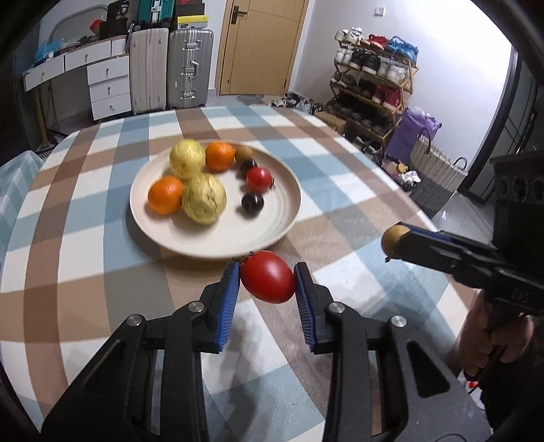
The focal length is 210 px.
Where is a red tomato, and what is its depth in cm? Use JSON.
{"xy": [269, 276], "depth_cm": 10.8}
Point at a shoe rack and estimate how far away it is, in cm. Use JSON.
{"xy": [371, 85], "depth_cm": 153.1}
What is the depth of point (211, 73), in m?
2.308
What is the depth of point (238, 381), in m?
0.136
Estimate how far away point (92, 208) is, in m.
0.229
